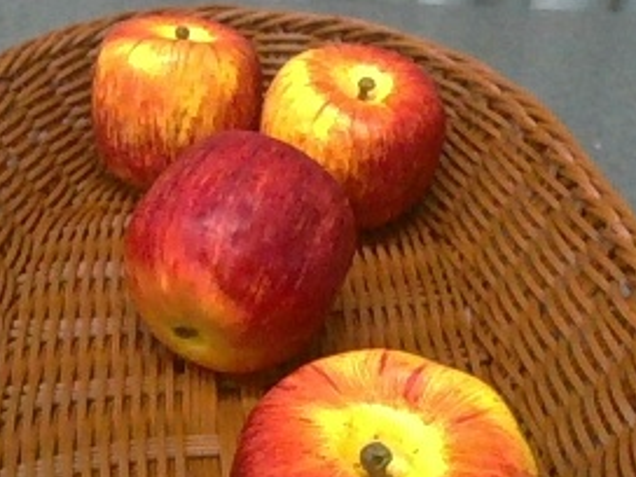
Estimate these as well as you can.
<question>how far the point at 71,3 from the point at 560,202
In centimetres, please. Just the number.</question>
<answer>41.0</answer>
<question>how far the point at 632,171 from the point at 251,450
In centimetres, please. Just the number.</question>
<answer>32.4</answer>
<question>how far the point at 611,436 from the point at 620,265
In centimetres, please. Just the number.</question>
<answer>5.3</answer>
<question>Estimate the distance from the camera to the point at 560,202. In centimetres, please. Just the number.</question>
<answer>32.2</answer>
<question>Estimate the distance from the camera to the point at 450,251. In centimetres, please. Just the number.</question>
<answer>36.6</answer>
